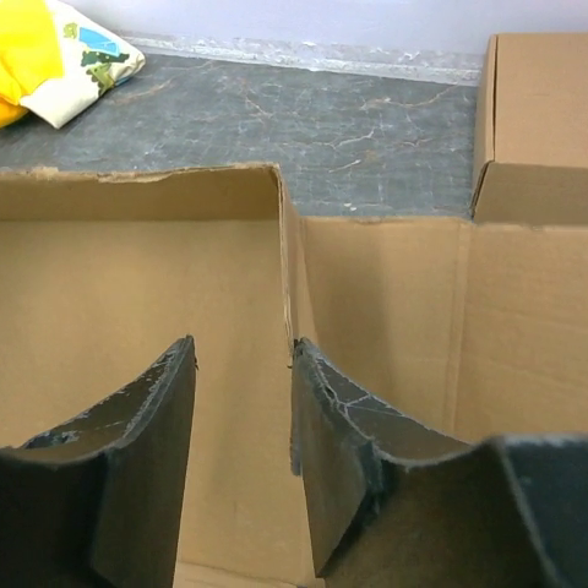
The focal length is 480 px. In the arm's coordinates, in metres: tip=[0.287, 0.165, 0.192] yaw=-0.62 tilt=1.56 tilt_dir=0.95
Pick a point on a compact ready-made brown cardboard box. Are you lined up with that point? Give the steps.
Compact ready-made brown cardboard box: pixel (30, 290)
Where the gripper would land if lowered straight down: (291, 508)
Gap right in the image: about -0.114 m
Gap up in the image: about 0.071 m
Image right, in the arm's axes = (cos(yaw), sin(yaw)) = (cos(-0.62), sin(-0.62)) = (0.814, -0.581)
Image up, in the arm's axes = (-sin(yaw), cos(yaw)) = (0.581, 0.814)
Move = gap right * image right + gap up * image up = -0.114 * (0.814, -0.581) + 0.071 * (0.581, 0.814) = (-0.052, 0.124) m
New position = tip + move = (0.287, 0.165) + (-0.052, 0.124) = (0.235, 0.289) m
Length of the move = sqrt((-0.052)^2 + 0.124^2) = 0.134 m
Lined up (within 0.02 m)? 0.134 >= 0.02, so no
